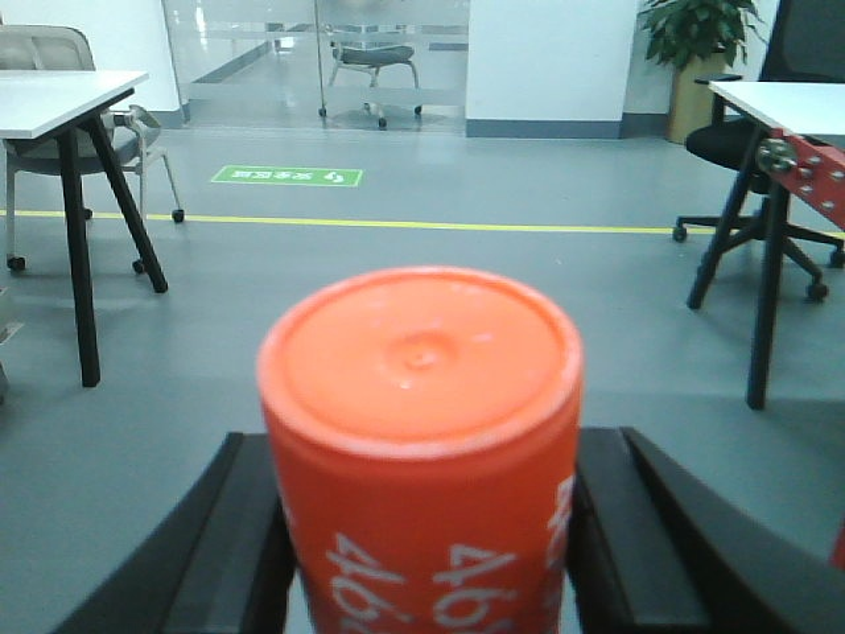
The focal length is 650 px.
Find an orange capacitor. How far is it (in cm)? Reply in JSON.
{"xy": [419, 396], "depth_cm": 7.8}
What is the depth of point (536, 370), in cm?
8.1
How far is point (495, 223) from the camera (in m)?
2.933
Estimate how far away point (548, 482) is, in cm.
7.8
